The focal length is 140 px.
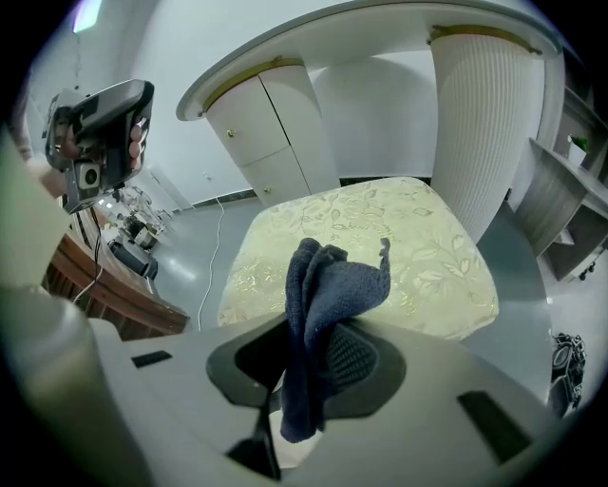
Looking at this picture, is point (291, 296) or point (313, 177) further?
point (313, 177)

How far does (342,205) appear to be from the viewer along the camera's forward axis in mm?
215

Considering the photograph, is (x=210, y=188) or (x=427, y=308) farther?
(x=210, y=188)

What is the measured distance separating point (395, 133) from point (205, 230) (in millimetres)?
1889

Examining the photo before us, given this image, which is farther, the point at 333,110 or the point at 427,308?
the point at 333,110

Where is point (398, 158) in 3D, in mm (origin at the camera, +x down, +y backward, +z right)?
(-472, -653, 518)

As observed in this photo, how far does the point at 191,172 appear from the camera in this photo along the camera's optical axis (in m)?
1.53

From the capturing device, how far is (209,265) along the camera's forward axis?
104.0cm

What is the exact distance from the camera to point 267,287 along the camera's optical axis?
0.563 ft

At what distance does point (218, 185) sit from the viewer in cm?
153.4

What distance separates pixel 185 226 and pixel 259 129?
7.624ft

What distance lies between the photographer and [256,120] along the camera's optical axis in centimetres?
33.3

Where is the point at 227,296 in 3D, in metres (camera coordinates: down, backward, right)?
(0.078, -0.190, -0.114)

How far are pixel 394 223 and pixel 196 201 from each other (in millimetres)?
2831

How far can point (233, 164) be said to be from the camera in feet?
3.88

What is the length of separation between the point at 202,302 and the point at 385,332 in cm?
111.7

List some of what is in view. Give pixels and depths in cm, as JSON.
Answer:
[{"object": "dark blue cloth", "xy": [325, 286], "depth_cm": 9.5}]

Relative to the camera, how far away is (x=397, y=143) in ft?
1.94
